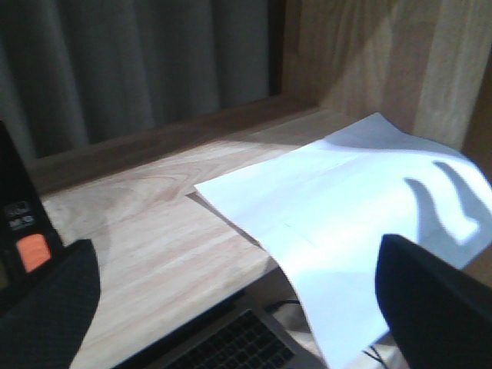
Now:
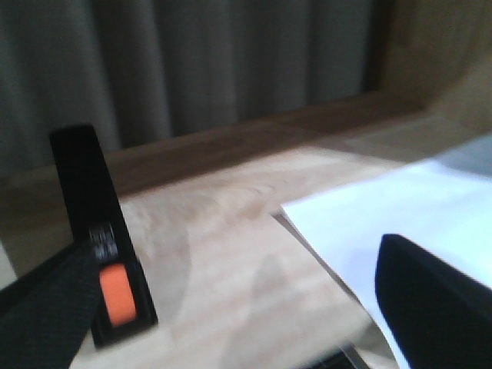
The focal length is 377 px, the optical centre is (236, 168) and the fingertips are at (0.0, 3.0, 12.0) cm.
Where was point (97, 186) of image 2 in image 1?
[10, 172]
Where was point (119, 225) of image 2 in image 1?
[34, 203]
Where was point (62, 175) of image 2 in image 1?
out of view
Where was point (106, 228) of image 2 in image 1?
[20, 205]
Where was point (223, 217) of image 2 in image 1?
[141, 202]
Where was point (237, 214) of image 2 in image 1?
[154, 199]
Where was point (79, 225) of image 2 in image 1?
out of view
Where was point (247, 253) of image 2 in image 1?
[164, 226]
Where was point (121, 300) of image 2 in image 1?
[37, 256]
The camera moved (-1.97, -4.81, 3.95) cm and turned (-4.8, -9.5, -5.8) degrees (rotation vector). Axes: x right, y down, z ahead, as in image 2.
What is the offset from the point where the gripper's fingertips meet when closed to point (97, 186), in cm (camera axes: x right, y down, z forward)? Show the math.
In image 1: (10, 172)
Lens distortion: small
With the camera's turn undone = (10, 172) rotated by (4.8, 9.5, 5.8) degrees = (89, 123)
Disparity in y = 123 - 186 = -63 px
Pixels from centre = 123 - 168 = -45 px
Depth = (focal length × move down - pixels from centre × move ahead) / disparity = (377 × (-4.81) - (-45) × 3.95) / (-63) = (-1813.37 - (-177.75)) / (-63) = -1635.62 / (-63) = 26.0 cm
Right of the camera = (x - centre x) × depth / focal length = (97 - 236) × 26.0 / 377 = -9.6 cm
Down from the camera = (y - centre y) × depth / focal length = (186 - 168) × 26.0 / 377 = 1.2 cm
Offset = (right, down, depth) - fingertips = (-9.6, 1.2, 26.0) - (0.0, 3.0, 12.0) = (-9.6, -1.8, 14.0) cm
If I closed now, would that point be between the fingertips? no
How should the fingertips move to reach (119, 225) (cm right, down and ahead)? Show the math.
In image 1: (34, 203)
Lens distortion: small
With the camera's turn undone = (34, 203) rotated by (4.8, 9.5, 5.8) degrees = (108, 154)
Disparity in y = 154 - 225 = -71 px
Pixels from centre = 154 - 168 = -14 px
Depth = (focal length × move down - pixels from centre × move ahead) / disparity = (377 × (-4.81) - (-14) × 3.95) / (-71) = (-1813.37 - (-55.3)) / (-71) = -1758.07 / (-71) = 24.8 cm
Right of the camera = (x - centre x) × depth / focal length = (119 - 236) × 24.8 / 377 = -7.7 cm
Down from the camera = (y - centre y) × depth / focal length = (225 - 168) × 24.8 / 377 = 3.7 cm
Offset = (right, down, depth) - fingertips = (-7.7, 3.7, 24.8) - (0.0, 3.0, 12.0) = (-7.7, 0.7, 12.8) cm
If I closed now, would that point be between the fingertips? no
